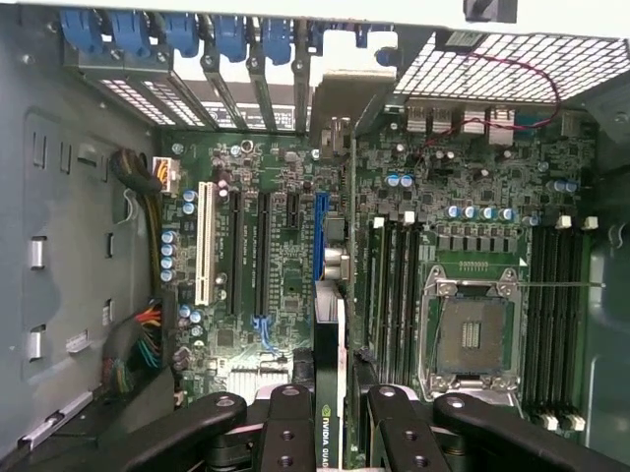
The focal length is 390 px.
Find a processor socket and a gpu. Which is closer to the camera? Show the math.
Processor socket: at (468, 339), depth: about 29.0 cm
Gpu: at (332, 393), depth: about 13.3 cm
Depths: 13.3 < 29.0
Closer to the camera: gpu
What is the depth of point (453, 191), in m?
0.29
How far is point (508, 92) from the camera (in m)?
0.23
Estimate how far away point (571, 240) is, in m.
0.29
